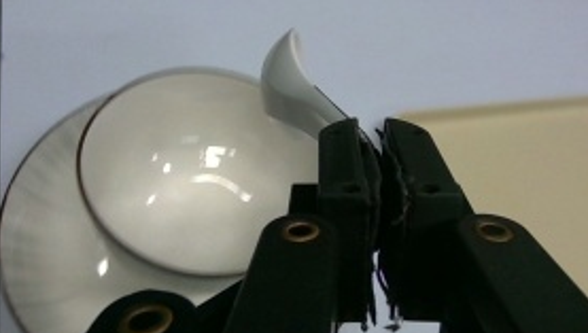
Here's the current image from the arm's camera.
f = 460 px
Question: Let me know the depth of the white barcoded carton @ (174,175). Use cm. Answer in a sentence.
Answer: I can't see the white barcoded carton here.

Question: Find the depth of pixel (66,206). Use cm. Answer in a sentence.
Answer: The camera is 24.8 centimeters from pixel (66,206).

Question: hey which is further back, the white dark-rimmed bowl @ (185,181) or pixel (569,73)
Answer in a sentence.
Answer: Pixel (569,73), it's more distant.

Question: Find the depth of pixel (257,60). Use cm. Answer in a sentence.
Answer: It's roughly 36.0 centimeters from the lens.

